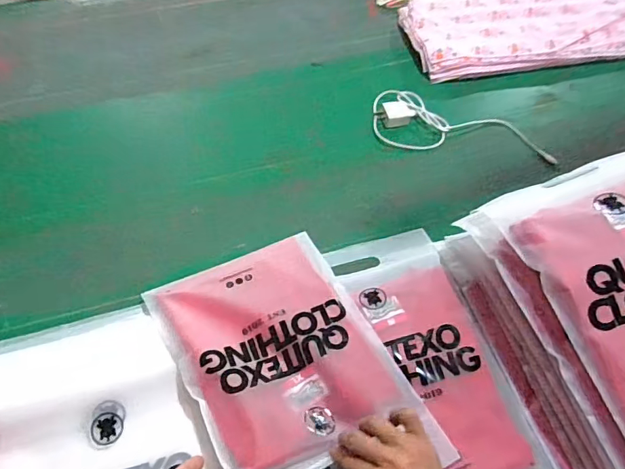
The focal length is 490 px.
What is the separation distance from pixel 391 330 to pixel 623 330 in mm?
247

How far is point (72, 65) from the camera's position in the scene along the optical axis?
1.168 m

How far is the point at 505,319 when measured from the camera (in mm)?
600

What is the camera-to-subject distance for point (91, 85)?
3.803 ft

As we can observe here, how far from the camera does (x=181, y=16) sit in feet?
3.918

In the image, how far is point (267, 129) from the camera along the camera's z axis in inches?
38.69

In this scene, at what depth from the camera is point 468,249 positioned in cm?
63.3

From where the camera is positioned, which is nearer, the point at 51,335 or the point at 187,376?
the point at 187,376

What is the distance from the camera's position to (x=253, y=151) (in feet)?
3.160

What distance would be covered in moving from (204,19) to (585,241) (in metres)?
1.016

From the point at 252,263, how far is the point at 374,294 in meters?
0.171

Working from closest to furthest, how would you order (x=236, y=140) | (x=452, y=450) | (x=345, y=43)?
(x=452, y=450) → (x=236, y=140) → (x=345, y=43)

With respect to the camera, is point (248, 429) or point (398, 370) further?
point (398, 370)

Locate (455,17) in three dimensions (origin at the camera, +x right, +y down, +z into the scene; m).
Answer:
(0.284, -0.431, 1.016)

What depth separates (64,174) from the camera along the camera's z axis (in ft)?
2.964

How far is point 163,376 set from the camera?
578mm

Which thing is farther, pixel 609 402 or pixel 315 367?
pixel 315 367

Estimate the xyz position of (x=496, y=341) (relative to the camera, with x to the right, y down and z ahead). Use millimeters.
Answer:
(230, 136, 611)

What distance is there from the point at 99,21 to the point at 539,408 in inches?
47.44

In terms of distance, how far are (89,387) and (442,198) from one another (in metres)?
0.582

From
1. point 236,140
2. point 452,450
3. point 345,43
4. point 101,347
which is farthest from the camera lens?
point 345,43

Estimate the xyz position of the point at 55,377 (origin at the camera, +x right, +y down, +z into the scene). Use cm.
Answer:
(-31.3, 17.4, 57.4)

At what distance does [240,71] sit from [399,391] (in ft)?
2.673
